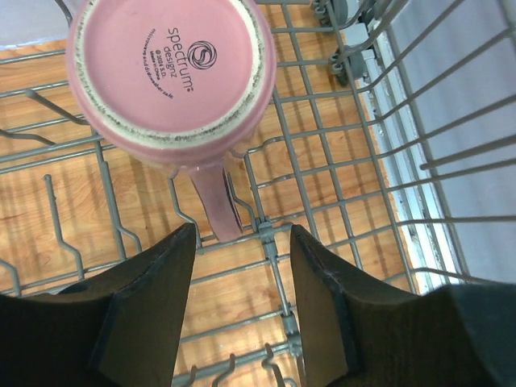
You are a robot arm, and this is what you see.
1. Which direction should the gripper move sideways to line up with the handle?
left
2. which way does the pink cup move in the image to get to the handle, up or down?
down
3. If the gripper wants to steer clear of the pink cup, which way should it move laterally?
right
